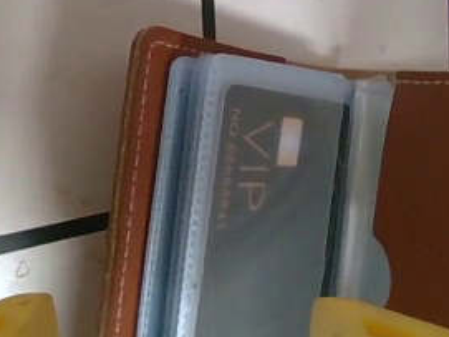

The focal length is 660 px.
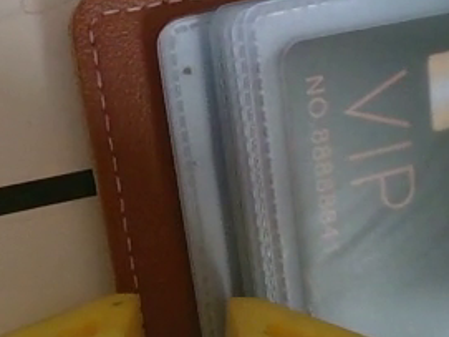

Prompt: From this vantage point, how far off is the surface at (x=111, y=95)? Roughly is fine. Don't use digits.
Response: Eight centimetres.

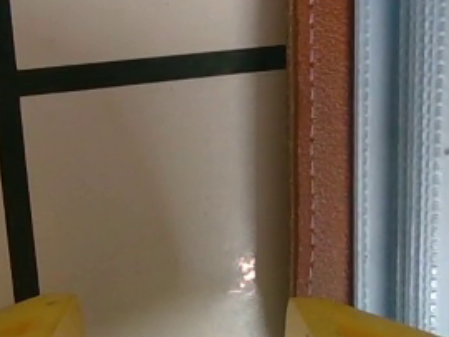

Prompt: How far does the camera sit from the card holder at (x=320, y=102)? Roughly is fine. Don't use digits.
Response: Ten centimetres.

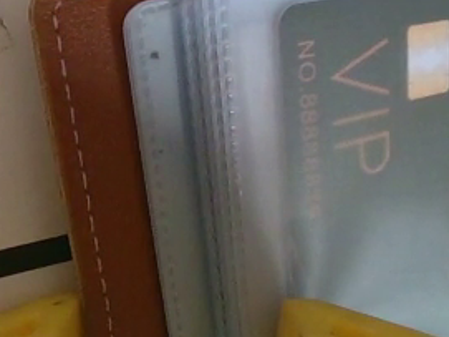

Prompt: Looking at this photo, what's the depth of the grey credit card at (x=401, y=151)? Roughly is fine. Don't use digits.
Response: Ten centimetres.

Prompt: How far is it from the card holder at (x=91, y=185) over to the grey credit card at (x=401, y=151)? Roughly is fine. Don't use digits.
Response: Four centimetres.

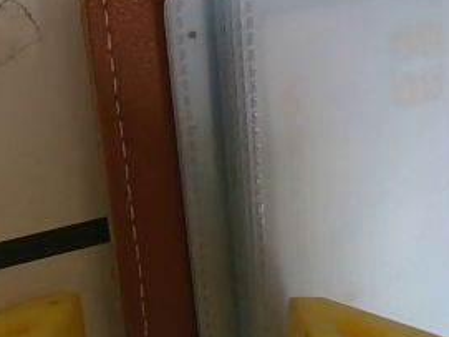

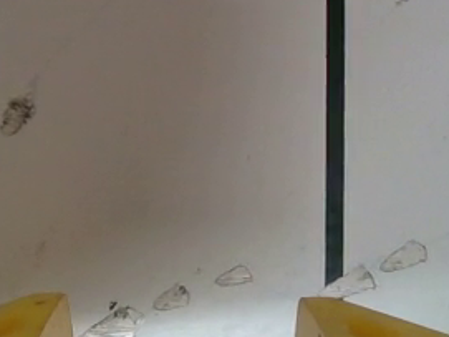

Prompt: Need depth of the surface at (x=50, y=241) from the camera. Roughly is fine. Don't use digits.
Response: Thirteen centimetres.

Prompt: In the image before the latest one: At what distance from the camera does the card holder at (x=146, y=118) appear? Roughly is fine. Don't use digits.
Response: Nine centimetres.

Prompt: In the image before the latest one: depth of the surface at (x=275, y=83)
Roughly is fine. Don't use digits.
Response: Nine centimetres.

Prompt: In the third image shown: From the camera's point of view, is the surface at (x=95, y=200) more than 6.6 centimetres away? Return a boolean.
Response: True

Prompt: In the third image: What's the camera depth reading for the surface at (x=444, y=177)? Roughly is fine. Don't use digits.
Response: Ten centimetres.

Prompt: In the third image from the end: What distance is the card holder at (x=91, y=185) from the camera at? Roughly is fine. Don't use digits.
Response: Eight centimetres.

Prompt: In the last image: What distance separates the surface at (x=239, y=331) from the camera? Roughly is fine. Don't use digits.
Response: Fourteen centimetres.

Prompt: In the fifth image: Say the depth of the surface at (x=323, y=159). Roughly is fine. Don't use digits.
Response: Nine centimetres.

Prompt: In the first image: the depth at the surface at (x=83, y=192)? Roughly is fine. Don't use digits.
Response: Fourteen centimetres.

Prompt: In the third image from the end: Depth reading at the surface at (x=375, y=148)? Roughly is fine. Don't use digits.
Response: Nine centimetres.

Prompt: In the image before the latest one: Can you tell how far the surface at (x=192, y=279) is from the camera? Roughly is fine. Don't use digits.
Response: Ten centimetres.

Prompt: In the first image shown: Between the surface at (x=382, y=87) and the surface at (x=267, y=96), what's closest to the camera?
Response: The surface at (x=267, y=96).

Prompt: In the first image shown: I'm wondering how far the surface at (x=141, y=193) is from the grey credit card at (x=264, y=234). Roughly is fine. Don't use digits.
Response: Three centimetres.

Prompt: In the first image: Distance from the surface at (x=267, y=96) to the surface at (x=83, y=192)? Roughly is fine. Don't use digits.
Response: Five centimetres.

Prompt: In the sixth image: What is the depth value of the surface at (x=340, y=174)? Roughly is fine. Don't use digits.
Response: Fourteen centimetres.

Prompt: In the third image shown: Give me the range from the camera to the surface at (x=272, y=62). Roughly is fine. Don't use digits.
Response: Eleven centimetres.

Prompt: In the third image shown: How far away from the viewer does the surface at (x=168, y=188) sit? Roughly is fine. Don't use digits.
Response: Eleven centimetres.

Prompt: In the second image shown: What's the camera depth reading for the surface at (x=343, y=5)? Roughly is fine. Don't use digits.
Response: Eight centimetres.

